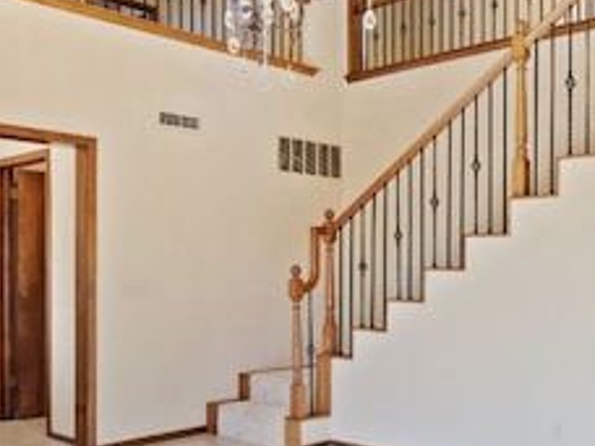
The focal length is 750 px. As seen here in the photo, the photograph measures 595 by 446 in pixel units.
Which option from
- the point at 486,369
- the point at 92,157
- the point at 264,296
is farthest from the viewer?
the point at 264,296

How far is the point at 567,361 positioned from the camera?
427 cm

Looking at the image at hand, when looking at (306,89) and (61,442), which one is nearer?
(61,442)

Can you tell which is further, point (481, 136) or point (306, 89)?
point (306, 89)

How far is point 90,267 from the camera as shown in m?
5.53

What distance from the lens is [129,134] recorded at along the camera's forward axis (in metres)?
5.82

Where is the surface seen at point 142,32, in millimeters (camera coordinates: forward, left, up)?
(5981, 1149, 1426)

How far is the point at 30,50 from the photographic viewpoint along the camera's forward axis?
5353 millimetres

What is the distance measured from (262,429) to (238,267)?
4.67ft

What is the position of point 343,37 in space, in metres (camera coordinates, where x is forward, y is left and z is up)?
(7.44, -0.47, 1.78)

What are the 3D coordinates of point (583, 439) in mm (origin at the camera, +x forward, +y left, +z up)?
(4167, -1674, -1270)

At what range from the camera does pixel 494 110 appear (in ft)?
19.2

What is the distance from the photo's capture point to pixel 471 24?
25.2 feet

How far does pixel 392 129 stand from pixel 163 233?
2.39 meters

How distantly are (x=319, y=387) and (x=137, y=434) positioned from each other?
1408mm

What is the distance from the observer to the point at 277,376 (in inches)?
242

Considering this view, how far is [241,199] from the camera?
6.50 metres

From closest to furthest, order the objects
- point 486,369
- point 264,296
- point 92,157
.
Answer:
point 486,369
point 92,157
point 264,296

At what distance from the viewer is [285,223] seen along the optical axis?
6.85 metres

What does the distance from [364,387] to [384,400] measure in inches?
8.2

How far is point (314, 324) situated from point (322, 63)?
97.4 inches

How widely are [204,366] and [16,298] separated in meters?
2.05

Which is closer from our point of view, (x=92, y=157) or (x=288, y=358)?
(x=92, y=157)
